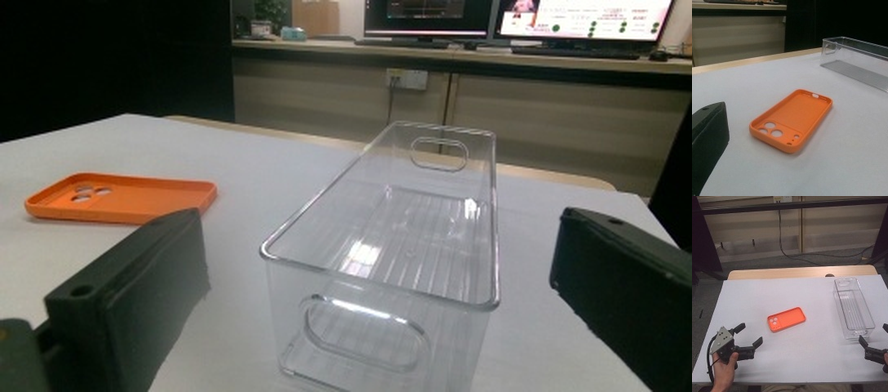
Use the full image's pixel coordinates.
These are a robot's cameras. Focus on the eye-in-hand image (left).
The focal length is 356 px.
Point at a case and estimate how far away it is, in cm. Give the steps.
Location: (123, 197)
Endpoints: (36, 194), (209, 204)
Apparent size = sqrt((209 - 36)**2 + (204 - 194)**2) = 173 px
Actual size ~ 16.0 cm
Distance from the camera = focal length * actual size / apparent size = 356 * 16.0 / 173 = 32.9 cm
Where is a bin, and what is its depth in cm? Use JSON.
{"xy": [400, 245], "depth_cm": 28.9}
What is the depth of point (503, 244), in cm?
29.7
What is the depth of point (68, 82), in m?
0.990
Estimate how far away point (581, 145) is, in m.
1.366
